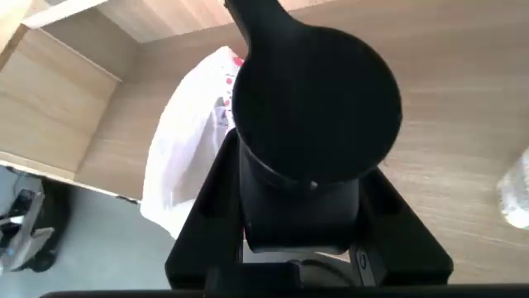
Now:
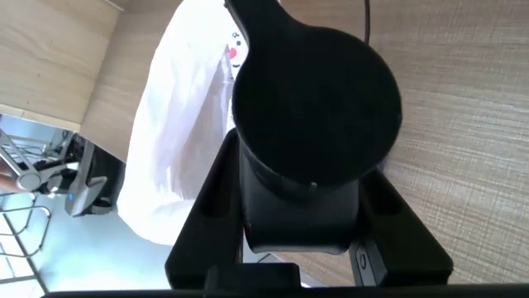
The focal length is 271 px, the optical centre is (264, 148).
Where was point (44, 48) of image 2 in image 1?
[55, 109]
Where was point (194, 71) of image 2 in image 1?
[193, 119]
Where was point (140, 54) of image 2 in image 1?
[138, 112]
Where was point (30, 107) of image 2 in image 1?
[36, 158]
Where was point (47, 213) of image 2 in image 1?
out of view
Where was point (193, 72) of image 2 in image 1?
[192, 120]
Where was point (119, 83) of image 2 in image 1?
[118, 135]
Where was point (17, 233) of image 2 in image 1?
out of view
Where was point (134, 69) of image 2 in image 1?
[133, 124]
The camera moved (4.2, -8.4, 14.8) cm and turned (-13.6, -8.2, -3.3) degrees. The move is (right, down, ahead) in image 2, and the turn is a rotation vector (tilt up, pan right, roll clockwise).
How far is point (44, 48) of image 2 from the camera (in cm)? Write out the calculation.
Match in image 1: (55, 109)
Lens distortion: small
Corrected for the turn = (55, 109) rotated by (13.6, 8.2, 3.3) degrees = (104, 36)
Parallax in x = 104 - 44 = 60 px
Pixels from centre = 104 - 264 = -160 px
Depth = (focal length * move right - pixels from centre * move ahead) / parallax = (271 * 4.2 - (-160) * 14.8) / 60 = (1138.2 - (-2368)) / 60 = 3506.2 / 60 = 58.4 cm
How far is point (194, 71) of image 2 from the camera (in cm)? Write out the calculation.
Match in image 1: (193, 119)
Lens distortion: small
Corrected for the turn = (193, 119) rotated by (13.6, 8.2, 3.3) degrees = (234, 49)
Parallax in x = 234 - 194 = 40 px
Pixels from centre = 234 - 264 = -30 px
Depth = (focal length * move right - pixels from centre * move ahead) / parallax = (271 * 4.2 - (-30) * 14.8) / 40 = (1138.2 - (-444)) / 40 = 1582.2 / 40 = 39.6 cm
